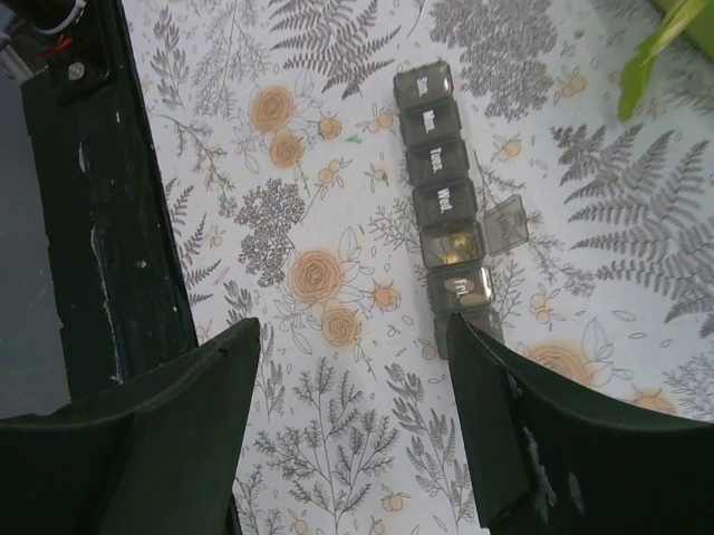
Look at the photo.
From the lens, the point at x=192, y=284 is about 13.8 in away.
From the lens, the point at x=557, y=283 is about 10.8 in away.
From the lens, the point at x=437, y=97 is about 11.5 in away.
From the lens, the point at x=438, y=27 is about 12.9 in away.
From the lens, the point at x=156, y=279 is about 14.4 in away.
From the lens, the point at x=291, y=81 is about 14.0 in away.
